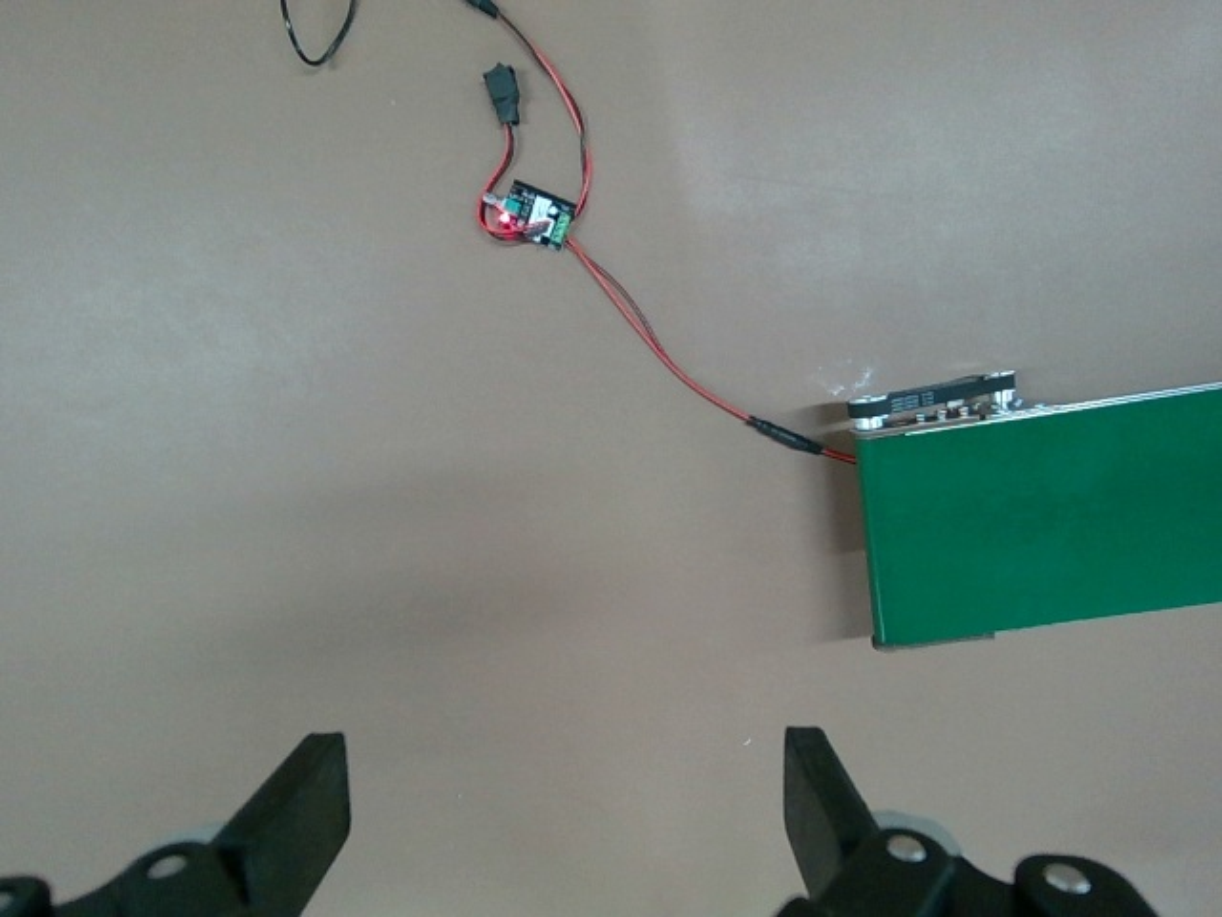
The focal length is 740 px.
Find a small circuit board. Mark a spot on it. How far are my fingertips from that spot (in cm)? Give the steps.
Where the fingertips would meet: at (570, 746), depth ~ 16.4 cm
Small circuit board: at (531, 209), depth ~ 52.8 cm
Forward = object depth - fingertip depth = 52.8 - 16.4 = 36.4 cm
Right of the fingertips ~ -5.1 cm
Down from the fingertips ~ -24.7 cm
Distance = sqrt(forward**2 + right**2 + down**2) = sqrt(36.4**2 + (-5.1)**2 + (-24.7)**2) = 44.3 cm
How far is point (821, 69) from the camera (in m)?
0.513
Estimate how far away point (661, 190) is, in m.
0.532
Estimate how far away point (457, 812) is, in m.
0.630
